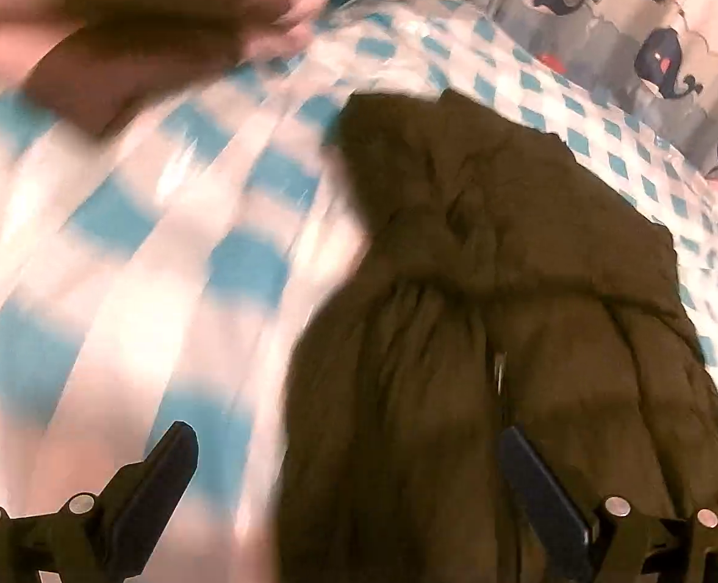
From the camera's point of view, which is nearer: the blue-checked cloth located at (105, 228) or the spot at (319, 270)? Answer: The blue-checked cloth located at (105, 228) is nearer.
